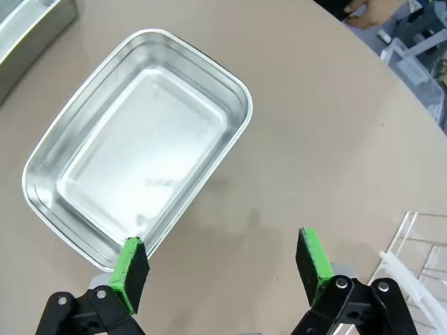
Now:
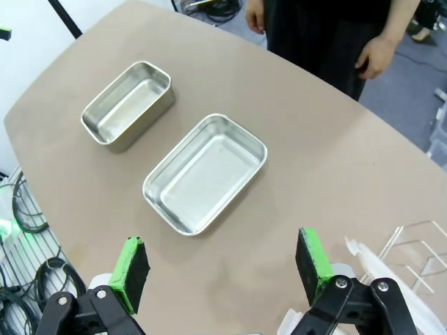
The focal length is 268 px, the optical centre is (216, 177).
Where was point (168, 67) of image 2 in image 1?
out of view
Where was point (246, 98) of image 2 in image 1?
[198, 9]
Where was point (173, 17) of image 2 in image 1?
out of view
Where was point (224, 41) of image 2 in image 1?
out of view
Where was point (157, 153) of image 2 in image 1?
[47, 106]
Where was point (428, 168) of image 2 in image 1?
[435, 135]
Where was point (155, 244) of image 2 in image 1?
[63, 268]
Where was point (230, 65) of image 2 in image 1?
out of view
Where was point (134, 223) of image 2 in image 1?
[25, 234]
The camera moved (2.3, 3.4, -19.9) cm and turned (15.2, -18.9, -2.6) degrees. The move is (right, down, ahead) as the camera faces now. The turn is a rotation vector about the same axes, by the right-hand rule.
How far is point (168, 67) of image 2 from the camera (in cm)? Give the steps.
In image 1: out of view, so can't triangulate
Depth ≈ 57.0 cm
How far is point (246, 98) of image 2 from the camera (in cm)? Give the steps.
In image 1: (198, 9)
Lens distortion: too large to triangulate
Depth ≈ 49.8 cm
